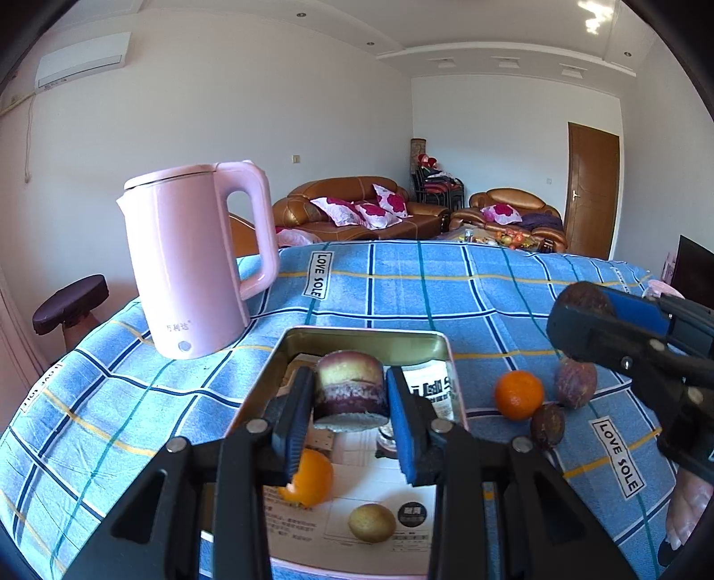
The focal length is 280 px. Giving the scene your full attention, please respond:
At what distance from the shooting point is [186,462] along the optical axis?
5.8 cm

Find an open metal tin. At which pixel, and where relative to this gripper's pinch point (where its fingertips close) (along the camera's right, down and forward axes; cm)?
(366,335), offset (1.6, -0.7, 12.1)

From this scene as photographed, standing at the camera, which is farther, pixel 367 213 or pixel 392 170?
pixel 392 170

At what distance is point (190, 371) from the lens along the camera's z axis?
258 mm

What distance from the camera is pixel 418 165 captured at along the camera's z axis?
3.67 meters

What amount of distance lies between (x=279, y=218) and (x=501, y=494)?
8.292ft

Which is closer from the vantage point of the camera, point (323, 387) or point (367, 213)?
point (323, 387)

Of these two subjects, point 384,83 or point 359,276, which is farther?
point 384,83

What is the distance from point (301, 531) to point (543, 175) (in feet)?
14.84

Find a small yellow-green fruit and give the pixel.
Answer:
(371, 522)

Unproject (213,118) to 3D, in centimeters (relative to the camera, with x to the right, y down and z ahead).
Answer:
(-113.7, -156.2, 167.2)

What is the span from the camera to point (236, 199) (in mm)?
2133

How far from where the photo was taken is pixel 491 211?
2958 millimetres

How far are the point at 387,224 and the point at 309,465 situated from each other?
2.57 metres

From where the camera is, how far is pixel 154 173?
0.646ft

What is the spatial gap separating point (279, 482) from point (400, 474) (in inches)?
5.08

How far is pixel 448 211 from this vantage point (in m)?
3.34

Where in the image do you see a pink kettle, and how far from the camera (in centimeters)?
[192, 263], 25.6 centimeters

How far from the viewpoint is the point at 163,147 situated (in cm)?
146.4

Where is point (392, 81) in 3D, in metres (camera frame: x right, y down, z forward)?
(0.658, -3.443, 3.121)
